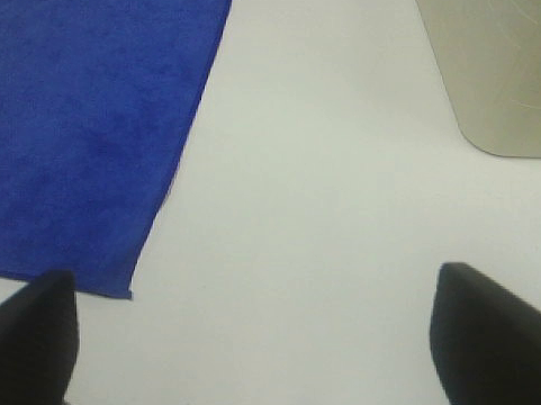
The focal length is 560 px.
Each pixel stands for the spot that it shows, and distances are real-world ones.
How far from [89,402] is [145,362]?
37mm

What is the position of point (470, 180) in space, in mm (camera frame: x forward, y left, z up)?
(437, -152, 17)

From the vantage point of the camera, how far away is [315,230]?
0.41 meters

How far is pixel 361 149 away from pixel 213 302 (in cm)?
17.3

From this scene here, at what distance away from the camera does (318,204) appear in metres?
0.42

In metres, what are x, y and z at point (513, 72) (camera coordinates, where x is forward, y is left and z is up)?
(0.365, -0.156, 0.084)

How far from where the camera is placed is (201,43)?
0.50 meters

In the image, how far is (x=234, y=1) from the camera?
536 mm

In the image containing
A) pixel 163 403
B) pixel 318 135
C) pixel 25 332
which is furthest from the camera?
pixel 318 135

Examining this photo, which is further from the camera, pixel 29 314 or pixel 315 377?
pixel 315 377

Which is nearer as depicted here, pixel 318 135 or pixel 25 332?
pixel 25 332

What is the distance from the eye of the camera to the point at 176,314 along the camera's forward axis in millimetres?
367

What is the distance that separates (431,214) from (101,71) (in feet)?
0.96

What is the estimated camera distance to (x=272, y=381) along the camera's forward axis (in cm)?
34.7

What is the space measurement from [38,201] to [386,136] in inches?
10.69

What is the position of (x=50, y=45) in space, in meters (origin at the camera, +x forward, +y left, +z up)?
(0.480, 0.193, 0.137)

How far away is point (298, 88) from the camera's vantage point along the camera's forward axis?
1.582 ft

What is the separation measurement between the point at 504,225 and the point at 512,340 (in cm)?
34.7

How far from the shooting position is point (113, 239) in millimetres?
390

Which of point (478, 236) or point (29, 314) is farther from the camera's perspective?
point (478, 236)

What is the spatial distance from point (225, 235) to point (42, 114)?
18.2cm

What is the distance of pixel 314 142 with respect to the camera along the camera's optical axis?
451 millimetres

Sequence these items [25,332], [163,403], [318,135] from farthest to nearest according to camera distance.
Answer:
[318,135]
[163,403]
[25,332]
